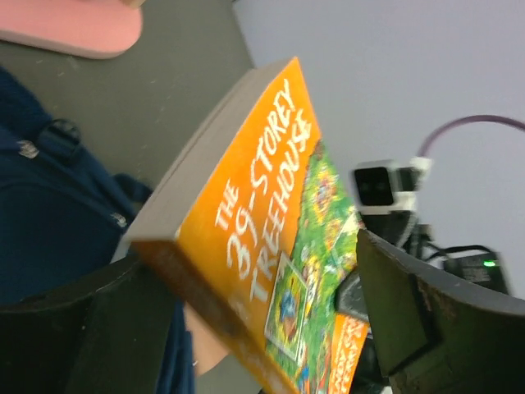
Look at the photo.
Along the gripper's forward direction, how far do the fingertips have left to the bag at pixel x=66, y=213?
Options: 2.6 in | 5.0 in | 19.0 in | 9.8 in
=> 2.6 in
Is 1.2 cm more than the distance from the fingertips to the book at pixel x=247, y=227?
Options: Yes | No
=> No
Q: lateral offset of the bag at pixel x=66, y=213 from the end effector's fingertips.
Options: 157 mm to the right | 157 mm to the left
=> 157 mm to the left
